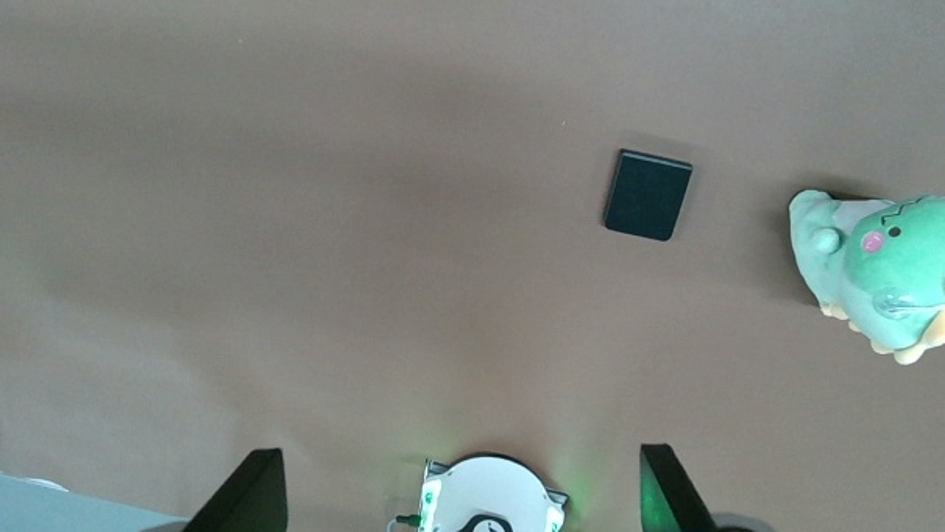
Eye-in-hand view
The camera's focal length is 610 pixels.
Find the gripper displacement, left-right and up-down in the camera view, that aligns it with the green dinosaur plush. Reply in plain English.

0.311 m to the right and 0.001 m up to line up with the green dinosaur plush.

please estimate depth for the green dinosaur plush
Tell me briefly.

It's roughly 0.454 m from the lens.

